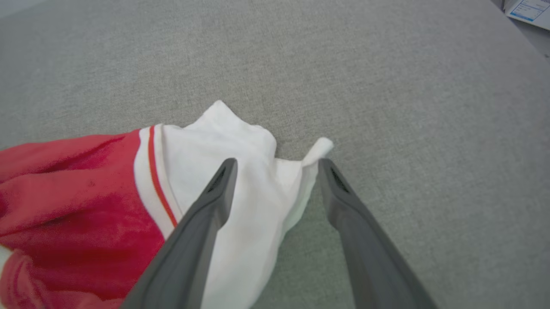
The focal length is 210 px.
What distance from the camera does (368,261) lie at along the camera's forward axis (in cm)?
6.2

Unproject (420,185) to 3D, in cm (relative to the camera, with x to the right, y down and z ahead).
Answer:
(9.1, 2.1, 12.8)

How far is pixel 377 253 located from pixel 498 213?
11.6cm

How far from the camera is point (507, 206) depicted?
0.387 feet

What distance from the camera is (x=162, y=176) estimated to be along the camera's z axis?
129mm

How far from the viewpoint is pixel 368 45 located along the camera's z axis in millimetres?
172

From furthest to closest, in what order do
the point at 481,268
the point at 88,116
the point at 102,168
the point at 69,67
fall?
1. the point at 69,67
2. the point at 88,116
3. the point at 102,168
4. the point at 481,268

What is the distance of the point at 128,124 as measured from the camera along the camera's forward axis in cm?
16.0

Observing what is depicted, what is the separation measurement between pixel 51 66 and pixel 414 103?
0.33 metres

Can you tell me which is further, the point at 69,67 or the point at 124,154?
the point at 69,67

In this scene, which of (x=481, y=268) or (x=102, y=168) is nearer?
(x=481, y=268)

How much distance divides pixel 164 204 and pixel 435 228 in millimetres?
161

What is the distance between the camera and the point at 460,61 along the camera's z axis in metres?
0.16

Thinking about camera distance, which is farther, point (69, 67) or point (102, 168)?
point (69, 67)

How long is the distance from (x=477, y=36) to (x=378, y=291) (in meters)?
0.23

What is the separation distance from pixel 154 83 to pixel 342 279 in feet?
0.65

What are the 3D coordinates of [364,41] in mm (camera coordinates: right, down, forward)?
(76, -93, 174)

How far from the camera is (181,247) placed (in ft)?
0.21

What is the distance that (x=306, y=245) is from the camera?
4.90 inches

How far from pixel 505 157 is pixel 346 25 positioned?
0.15 m

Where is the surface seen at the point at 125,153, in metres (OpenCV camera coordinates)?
(-0.097, 0.001, 0.136)

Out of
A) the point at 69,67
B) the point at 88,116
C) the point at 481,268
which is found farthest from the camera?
the point at 69,67

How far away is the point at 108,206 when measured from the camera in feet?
0.41
